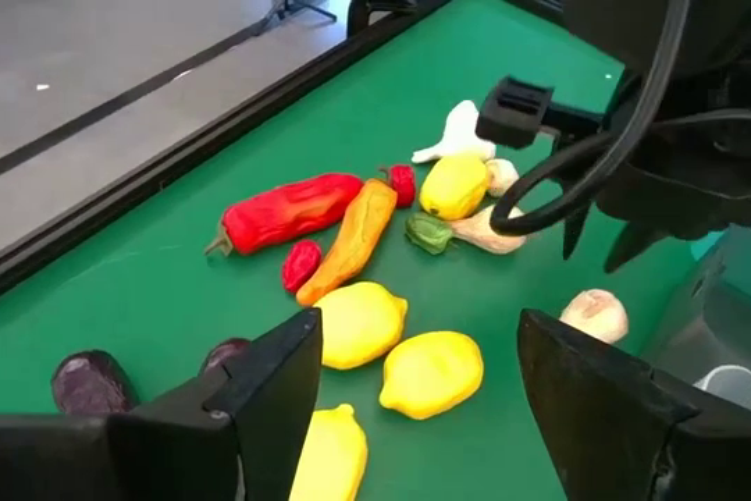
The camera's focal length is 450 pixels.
- In pixel coordinates, is x of the red pepper seen at (301,206) minus x of the lemon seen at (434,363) negative or positive?
= negative
- Reading the picture upward from its lower edge, which comes last, the whitish garlic bulb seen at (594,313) or the red pepper seen at (301,206)?
= the red pepper
- Reading the camera's view from left to right, is the gripper reached after the red pepper seen at (301,206)?
= yes
- Splitting the picture with one vertical line so the lemon and the whitish garlic bulb land on different sides, which side gets the lemon: left or right?
= left
- To push the whitish garlic bulb out of the shot without it ever being centred, should the camera turn left or right?
= left
